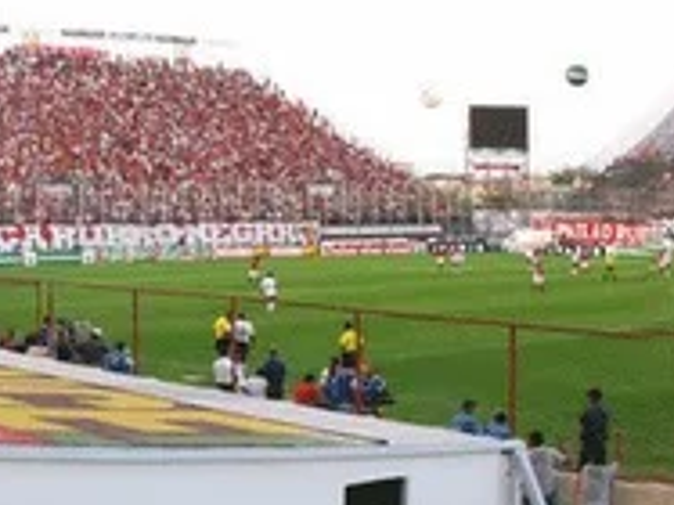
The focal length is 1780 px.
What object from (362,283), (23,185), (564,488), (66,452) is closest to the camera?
(66,452)

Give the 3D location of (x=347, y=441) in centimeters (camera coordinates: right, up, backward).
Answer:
(7, -115, -1095)

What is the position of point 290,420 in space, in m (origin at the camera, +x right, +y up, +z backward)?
(-0.32, -1.20, -12.94)

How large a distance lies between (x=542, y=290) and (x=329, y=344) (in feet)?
51.3

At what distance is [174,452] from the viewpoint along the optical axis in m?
9.87

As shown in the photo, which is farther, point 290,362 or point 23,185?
point 23,185

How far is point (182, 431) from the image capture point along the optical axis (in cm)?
1138

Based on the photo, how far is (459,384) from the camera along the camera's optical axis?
24.9 metres

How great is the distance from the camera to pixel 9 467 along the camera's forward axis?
9.12 meters

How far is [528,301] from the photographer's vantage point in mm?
42884

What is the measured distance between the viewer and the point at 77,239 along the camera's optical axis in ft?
249

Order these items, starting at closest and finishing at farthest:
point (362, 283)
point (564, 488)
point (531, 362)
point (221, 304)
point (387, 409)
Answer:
point (564, 488) → point (387, 409) → point (531, 362) → point (221, 304) → point (362, 283)

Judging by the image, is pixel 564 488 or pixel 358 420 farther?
pixel 564 488

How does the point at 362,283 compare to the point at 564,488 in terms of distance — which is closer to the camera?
the point at 564,488

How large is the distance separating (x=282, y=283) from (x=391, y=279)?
3204 millimetres

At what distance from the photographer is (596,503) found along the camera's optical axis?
595 inches

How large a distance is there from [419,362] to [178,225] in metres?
53.0

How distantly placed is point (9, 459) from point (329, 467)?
6.61 ft

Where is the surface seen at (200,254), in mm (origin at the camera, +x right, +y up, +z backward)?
(-5721, -63, -77620)

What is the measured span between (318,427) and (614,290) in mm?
34962

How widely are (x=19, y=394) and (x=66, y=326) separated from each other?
596 inches

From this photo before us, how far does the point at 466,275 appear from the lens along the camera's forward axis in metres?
55.6

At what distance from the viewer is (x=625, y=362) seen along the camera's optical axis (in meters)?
26.7
